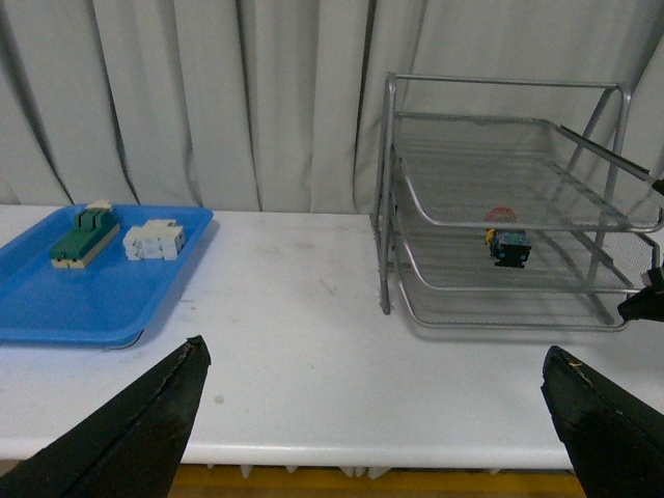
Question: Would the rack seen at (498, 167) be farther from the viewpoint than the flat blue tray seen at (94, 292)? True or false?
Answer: true

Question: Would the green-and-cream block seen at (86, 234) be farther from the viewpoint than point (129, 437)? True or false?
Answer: true

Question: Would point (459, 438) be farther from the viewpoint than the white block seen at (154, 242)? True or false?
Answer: false

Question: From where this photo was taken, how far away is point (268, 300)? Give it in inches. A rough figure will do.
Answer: around 21 in

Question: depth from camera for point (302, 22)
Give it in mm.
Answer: around 566 mm

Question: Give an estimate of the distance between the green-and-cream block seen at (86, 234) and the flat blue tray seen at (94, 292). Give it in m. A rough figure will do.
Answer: around 0.12 m

